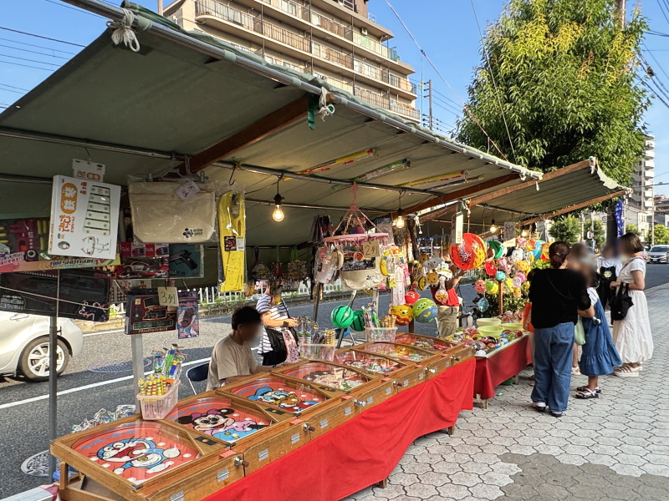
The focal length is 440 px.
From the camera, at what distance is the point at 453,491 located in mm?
3217

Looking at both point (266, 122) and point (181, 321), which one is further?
point (181, 321)

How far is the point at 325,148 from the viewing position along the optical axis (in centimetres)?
316

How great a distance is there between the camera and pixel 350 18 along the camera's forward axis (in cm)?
4244

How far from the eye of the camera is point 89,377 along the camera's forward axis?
6855 mm

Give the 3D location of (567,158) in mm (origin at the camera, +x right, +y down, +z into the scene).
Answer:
(5034, -1997, 9414)

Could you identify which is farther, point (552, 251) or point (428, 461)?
point (552, 251)

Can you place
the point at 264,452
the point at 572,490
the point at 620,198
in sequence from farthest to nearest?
1. the point at 620,198
2. the point at 572,490
3. the point at 264,452

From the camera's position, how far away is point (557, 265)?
4.62 meters

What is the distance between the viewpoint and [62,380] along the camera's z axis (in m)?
6.74

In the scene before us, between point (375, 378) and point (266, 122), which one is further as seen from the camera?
point (375, 378)

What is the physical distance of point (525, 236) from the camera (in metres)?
8.58

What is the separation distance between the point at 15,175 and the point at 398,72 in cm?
5086

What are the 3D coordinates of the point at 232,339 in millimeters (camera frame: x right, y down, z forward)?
(-868, 761, 3723)

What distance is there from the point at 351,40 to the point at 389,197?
42227mm

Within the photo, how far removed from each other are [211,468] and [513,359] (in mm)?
4564

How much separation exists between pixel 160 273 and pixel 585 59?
10.0m

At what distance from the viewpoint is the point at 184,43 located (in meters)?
1.66

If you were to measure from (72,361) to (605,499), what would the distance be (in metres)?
8.12

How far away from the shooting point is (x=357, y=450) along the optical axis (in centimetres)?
295

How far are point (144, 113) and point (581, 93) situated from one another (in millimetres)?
9191

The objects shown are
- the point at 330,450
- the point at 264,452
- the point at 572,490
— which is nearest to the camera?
the point at 264,452

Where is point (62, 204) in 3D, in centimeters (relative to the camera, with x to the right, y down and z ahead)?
(-144, -24, 231)
